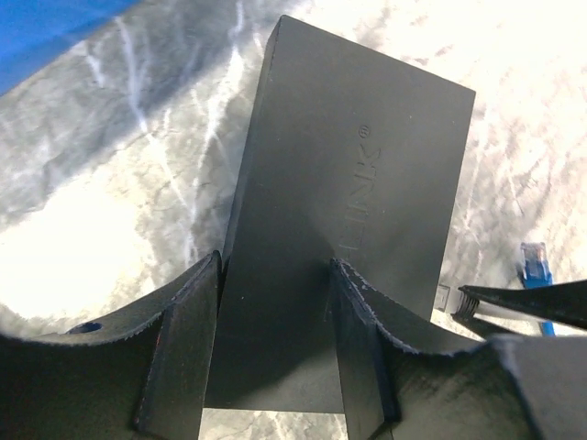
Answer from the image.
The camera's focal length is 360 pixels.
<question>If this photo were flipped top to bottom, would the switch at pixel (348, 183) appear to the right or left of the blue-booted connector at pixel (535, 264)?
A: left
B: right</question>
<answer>A</answer>
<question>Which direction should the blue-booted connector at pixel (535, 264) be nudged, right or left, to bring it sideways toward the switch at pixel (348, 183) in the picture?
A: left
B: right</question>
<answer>A</answer>
